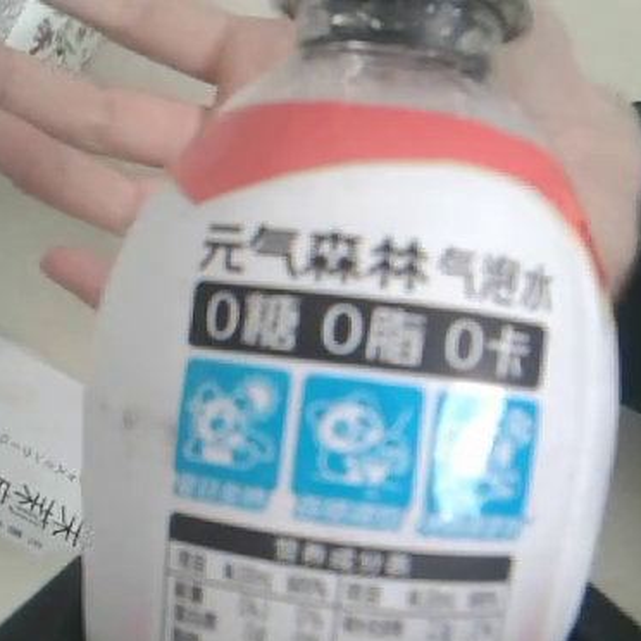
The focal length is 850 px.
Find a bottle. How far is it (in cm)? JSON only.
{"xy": [352, 395], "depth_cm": 8.0}
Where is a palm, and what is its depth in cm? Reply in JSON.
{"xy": [49, 128], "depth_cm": 20.4}
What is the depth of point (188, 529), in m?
0.08
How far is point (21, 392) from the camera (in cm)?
28.2
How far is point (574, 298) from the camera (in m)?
0.09
